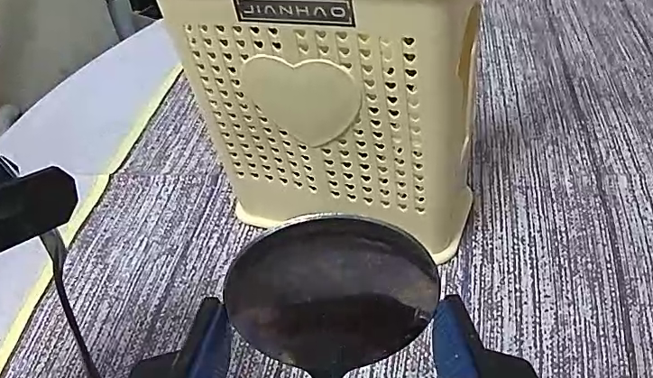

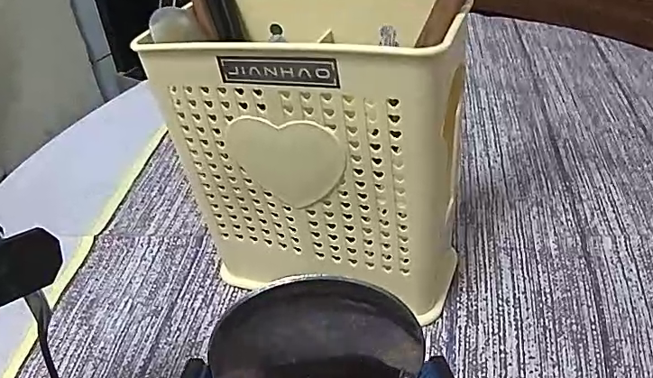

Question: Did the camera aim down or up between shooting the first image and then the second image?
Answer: up

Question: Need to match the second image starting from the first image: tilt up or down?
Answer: up

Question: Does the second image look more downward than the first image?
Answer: no

